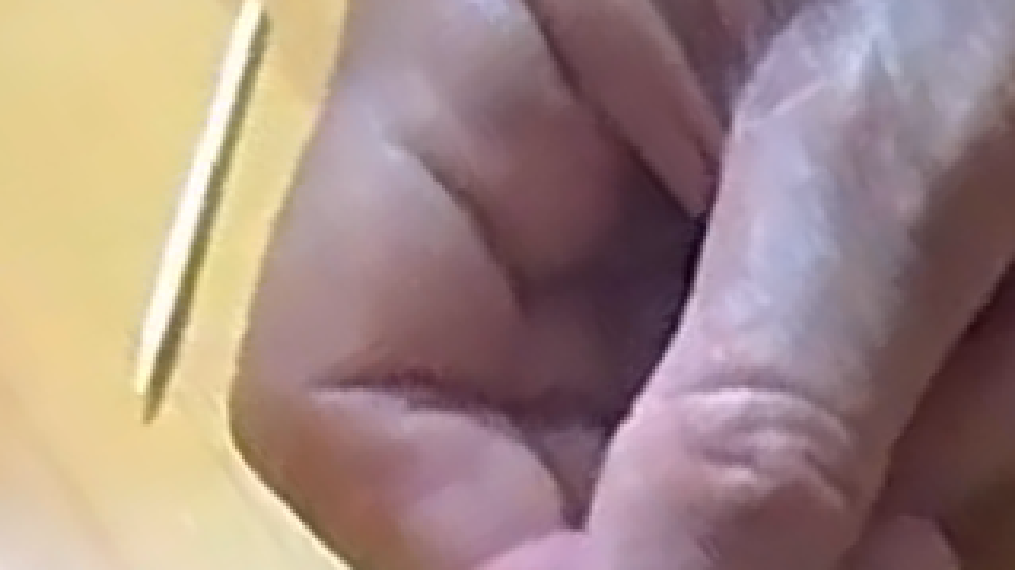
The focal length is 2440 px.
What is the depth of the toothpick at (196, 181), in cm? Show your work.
Edge pixels: (257, 0), (139, 413)
Real size ~ 4.8 cm
Size in pixels = sqrt((257 - 139)**2 + (413 - 0)**2) = 430 px
Depth = focal length * real size / size in pixels = 2440 * 4.8 / 430 = 27.2 cm
